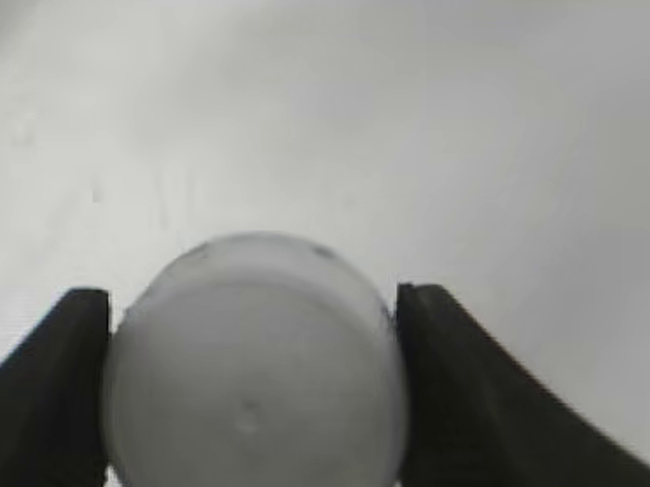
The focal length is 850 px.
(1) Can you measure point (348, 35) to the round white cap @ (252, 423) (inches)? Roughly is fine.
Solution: 6 inches
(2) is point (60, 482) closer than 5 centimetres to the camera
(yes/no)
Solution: no
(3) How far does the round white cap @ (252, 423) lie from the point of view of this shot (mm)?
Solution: 107 millimetres
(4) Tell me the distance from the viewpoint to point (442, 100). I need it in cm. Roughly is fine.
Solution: 25 centimetres
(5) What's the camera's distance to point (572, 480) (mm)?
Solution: 77 millimetres
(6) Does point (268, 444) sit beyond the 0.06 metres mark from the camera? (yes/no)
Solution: yes
